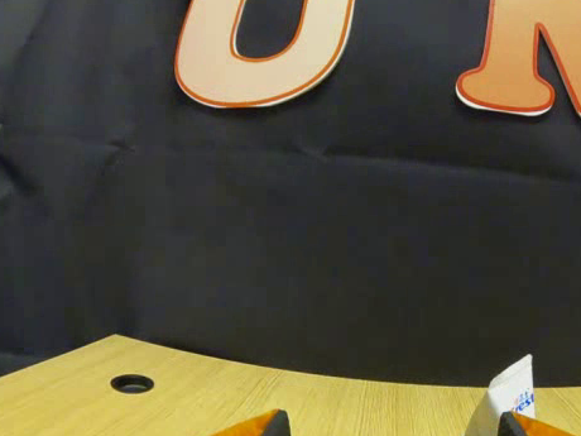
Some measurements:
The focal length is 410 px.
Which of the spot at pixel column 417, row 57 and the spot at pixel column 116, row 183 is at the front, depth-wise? The closer one is the spot at pixel column 417, row 57.
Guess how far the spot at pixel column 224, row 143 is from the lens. Its depth is about 574 mm.
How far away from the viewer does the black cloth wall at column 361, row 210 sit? The camera is 513 mm from the black cloth wall at column 361, row 210.
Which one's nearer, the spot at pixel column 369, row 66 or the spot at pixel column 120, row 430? The spot at pixel column 120, row 430 is closest.
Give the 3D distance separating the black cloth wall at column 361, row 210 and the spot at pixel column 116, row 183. Just about 418 mm.
